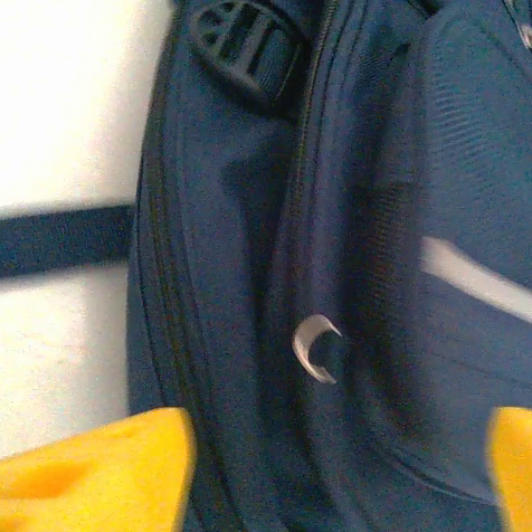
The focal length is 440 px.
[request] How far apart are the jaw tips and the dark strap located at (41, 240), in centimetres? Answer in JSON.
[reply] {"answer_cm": 12.6}
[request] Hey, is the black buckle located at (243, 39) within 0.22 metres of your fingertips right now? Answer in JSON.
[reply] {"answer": true}
